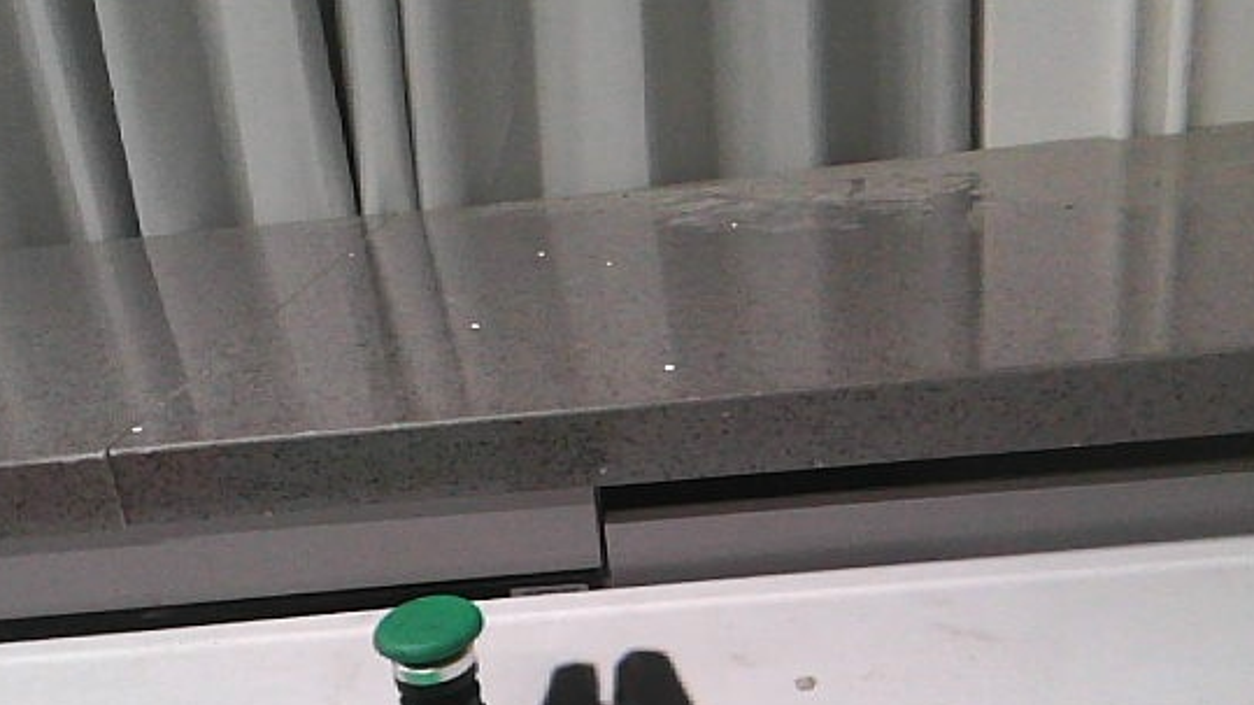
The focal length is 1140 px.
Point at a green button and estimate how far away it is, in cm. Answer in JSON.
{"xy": [429, 631], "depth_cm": 39.8}
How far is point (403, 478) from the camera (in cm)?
54.1
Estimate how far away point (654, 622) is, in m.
0.53
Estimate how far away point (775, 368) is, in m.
0.56
